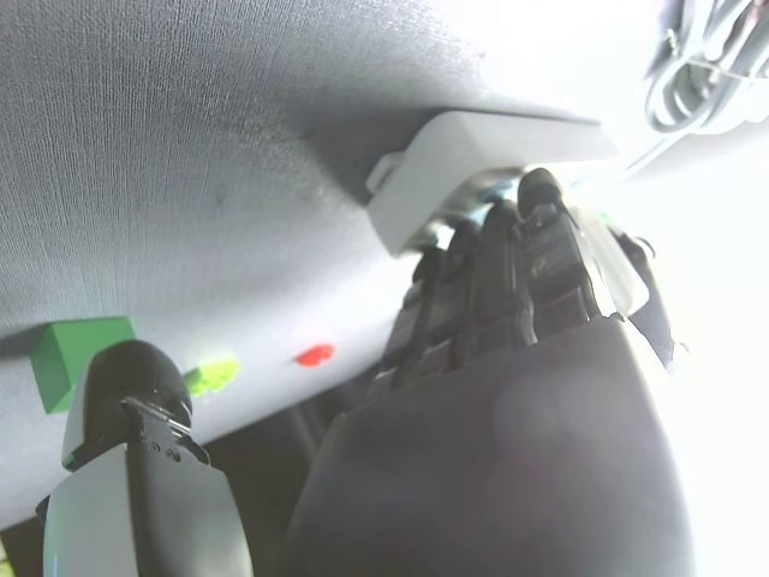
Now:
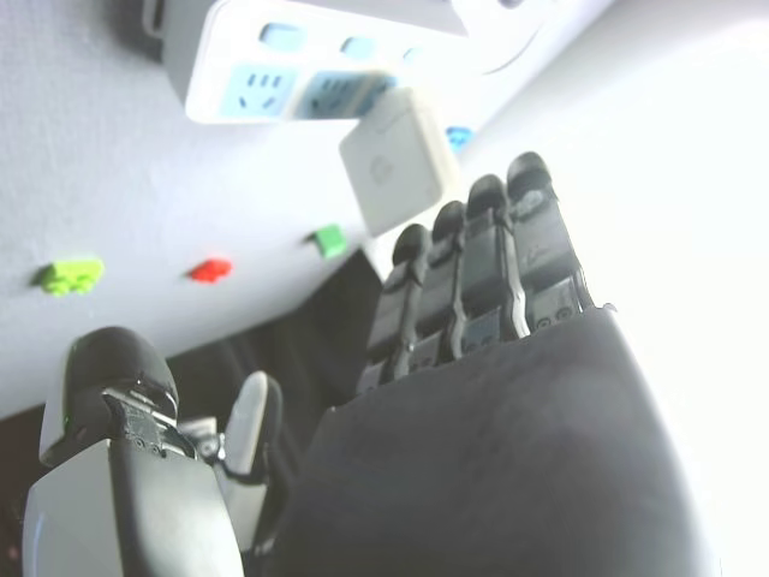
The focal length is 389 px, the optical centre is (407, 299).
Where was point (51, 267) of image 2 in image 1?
[197, 371]
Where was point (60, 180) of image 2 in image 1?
[239, 303]
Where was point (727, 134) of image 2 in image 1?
out of view
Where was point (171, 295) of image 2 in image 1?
[272, 376]
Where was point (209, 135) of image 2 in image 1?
[368, 252]
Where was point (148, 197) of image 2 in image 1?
[298, 305]
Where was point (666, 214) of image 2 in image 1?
out of view
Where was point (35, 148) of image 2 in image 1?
[234, 282]
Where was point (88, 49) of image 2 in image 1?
[314, 203]
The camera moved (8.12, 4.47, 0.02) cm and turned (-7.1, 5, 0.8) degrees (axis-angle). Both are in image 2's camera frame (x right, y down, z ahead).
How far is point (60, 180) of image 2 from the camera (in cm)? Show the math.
In image 1: (239, 303)
Lens distortion: small
Without the rotation = (239, 303) rotated by (7.1, -5, -0.8) degrees = (196, 256)
Shift in x = 196 - 60 = 136 px
Pixels from centre = 196 - 407 = -211 px
Depth = (focal length * move right - pixels from centre * move ahead) / shift = (389 * 8.12 - (-211) * 0.02) / 136 = (3158.68 - (-4.22)) / 136 = 3162.9 / 136 = 23.3 cm
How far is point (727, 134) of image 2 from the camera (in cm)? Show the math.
In image 1: out of view, so can't triangulate
Estimated depth ≈ 45.1 cm
